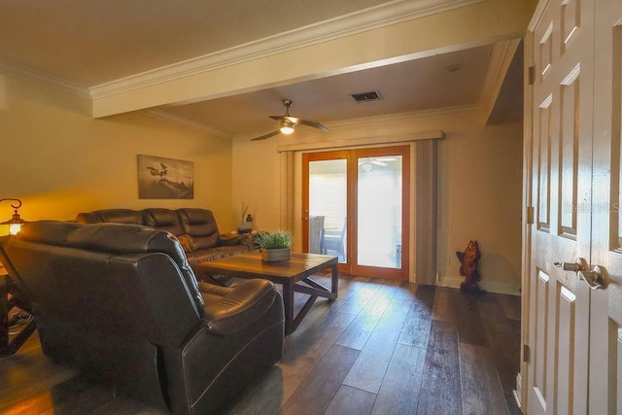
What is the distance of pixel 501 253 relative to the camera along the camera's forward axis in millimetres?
3730

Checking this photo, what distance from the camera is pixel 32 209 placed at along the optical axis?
10.1 ft

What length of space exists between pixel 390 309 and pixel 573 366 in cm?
216

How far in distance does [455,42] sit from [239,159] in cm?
438

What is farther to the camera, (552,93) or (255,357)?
(255,357)

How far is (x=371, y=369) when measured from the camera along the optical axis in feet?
6.44

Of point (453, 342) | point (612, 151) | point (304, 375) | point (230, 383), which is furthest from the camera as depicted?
point (453, 342)

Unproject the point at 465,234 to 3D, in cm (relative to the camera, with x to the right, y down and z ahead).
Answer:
(209, 37, 393)

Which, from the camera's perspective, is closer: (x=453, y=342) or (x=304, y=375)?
(x=304, y=375)

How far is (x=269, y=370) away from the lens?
6.36ft

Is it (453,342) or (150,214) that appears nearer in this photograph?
(453,342)

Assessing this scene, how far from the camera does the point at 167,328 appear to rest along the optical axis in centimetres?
132

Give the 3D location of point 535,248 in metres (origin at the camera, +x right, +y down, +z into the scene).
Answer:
(1.13, 0.20, 1.45)

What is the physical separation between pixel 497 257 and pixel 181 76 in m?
4.26

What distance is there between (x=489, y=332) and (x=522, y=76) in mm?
2147

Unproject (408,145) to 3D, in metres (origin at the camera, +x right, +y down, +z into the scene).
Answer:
(1.41, -0.90, 4.19)

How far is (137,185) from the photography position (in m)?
4.05

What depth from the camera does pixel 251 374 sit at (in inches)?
68.4

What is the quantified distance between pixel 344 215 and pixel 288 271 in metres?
2.24

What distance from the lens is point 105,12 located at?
6.63ft

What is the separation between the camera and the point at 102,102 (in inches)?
135

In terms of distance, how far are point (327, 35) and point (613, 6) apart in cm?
171

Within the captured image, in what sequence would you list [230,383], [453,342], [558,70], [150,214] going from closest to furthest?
[558,70], [230,383], [453,342], [150,214]
